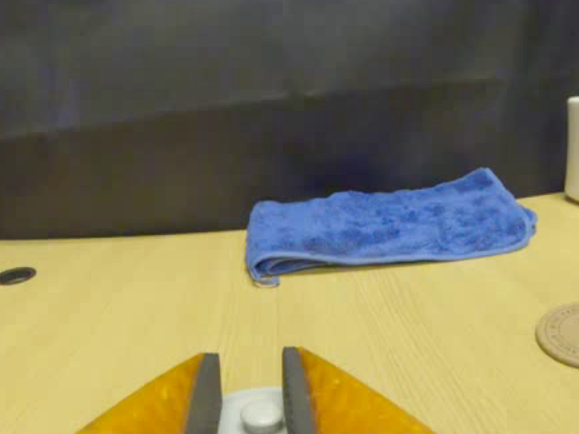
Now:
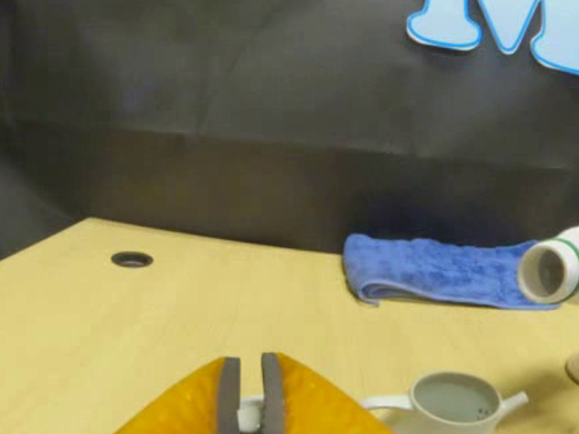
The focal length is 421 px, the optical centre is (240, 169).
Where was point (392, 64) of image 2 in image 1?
[252, 2]
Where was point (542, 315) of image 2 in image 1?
[499, 261]
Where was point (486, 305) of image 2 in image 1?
[421, 260]
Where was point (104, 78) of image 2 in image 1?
out of view
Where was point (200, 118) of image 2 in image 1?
[59, 110]
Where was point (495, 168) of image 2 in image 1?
[407, 94]
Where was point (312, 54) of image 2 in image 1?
[156, 13]
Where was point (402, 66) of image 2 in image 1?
[263, 1]
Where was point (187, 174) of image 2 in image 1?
[64, 173]
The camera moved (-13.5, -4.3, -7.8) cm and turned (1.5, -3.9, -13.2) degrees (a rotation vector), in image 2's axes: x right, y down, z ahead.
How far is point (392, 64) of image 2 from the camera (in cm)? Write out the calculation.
In image 1: (252, 2)
Lens distortion: too large to triangulate
Depth by eye ≈ 61.3 cm
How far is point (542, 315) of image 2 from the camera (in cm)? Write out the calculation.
In image 1: (499, 261)
Lens distortion: too large to triangulate
Depth by eye ≈ 43.3 cm
